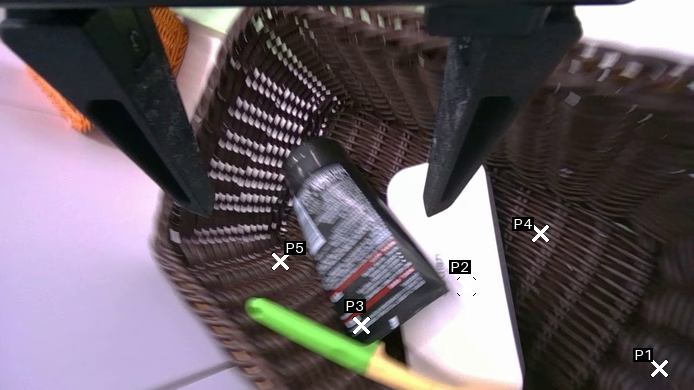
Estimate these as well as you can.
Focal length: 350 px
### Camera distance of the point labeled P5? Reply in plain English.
I'd estimate 279 millimeters.

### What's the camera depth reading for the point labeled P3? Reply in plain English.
205 millimeters from the camera.

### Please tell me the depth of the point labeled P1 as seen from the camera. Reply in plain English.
It's roughly 147 millimeters from the lens.

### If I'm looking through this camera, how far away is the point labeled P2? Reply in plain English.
Estimated at 183 millimeters.

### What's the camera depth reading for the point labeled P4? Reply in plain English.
Around 204 millimeters.

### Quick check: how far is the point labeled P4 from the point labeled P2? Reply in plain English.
Close to 60 millimeters.

